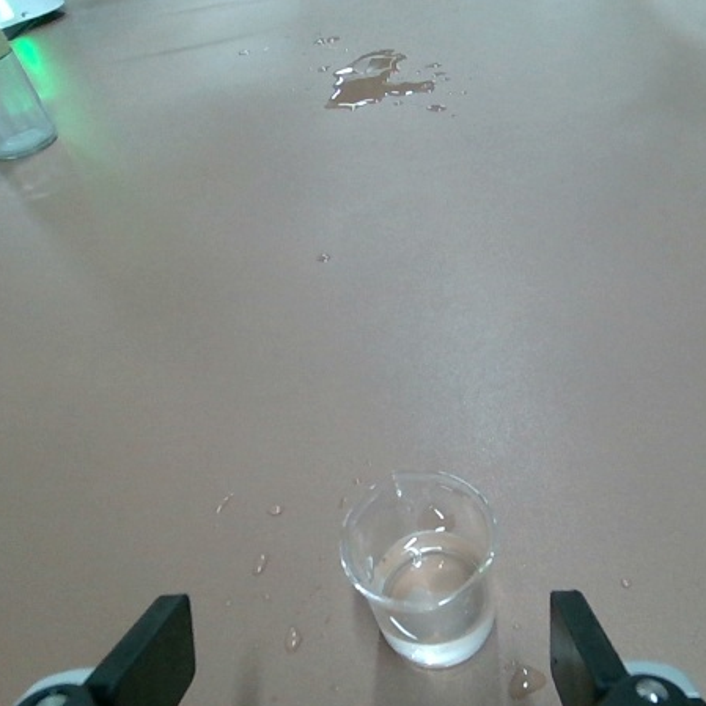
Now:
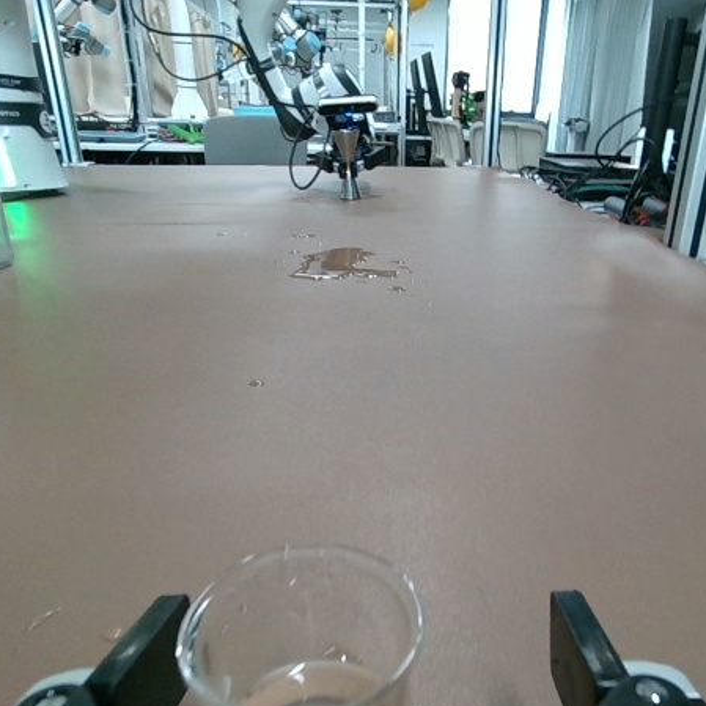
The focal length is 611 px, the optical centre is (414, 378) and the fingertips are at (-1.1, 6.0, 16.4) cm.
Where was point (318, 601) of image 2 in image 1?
[419, 501]
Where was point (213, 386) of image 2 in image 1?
[286, 266]
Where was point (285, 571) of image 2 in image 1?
[394, 488]
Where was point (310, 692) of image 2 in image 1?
[422, 550]
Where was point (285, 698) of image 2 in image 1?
[406, 557]
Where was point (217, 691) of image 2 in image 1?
[366, 568]
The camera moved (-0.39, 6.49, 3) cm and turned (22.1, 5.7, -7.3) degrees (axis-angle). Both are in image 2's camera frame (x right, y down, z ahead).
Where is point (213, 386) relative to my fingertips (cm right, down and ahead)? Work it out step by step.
In image 1: (286, 266)
Lens distortion: small
Without the rotation = (286, 266) rotated by (-22.1, -5.7, 7.3) degrees = (221, 484)
Parallax in y = 484 − 386 = 98 px
Pixels from centre = 484 − 378 = 106 px
Depth = (focal length × move down − pixels from centre × move ahead) ÷ parallax = (611 × 6.49 − 106 × 3) ÷ 98 = (3965.39 − 318) ÷ 98 = 3647.39 ÷ 98 = 37.2 cm
Right of the camera = (x − centre x) × depth ÷ focal length = (213 − 414) × 37.2 ÷ 611 = -12.2 cm
Down from the camera = (y − centre y) × depth ÷ focal length = (386 − 378) × 37.2 ÷ 611 = 0.5 cm
From the fingertips = (right, down, depth) − fingertips = (-12.2, 0.5, 37.2) − (-1.1, 6.0, 16.4) = (-11.1, -5.5, 20.8) cm
Between the fingers? no
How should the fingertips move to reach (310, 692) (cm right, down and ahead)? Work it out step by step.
In image 1: (422, 550)
Lens distortion: small
Without the rotation = (422, 550) rotated by (-22.1, -5.7, 7.3) degrees = (311, 849)
Parallax in y = 849 − 692 = 157 px
Pixels from centre = 849 − 378 = 471 px
Depth = (focal length × move down − pixels from centre × move ahead) ÷ parallax = (611 × 6.49 − 471 × 3) ÷ 157 = (3965.39 − 1413) ÷ 157 = 2552.39 ÷ 157 = 16.3 cm
Right of the camera = (x − centre x) × depth ÷ focal length = (310 − 414) × 16.3 ÷ 611 = -2.8 cm
Down from the camera = (y − centre y) × depth ÷ focal length = (692 − 378) × 16.3 ÷ 611 = 8.4 cm
From the fingertips = (right, down, depth) − fingertips = (-2.8, 8.4, 16.3) − (-1.1, 6.0, 16.4) = (-1.7, 2.4, -0.1) cm
Between the fingers? no
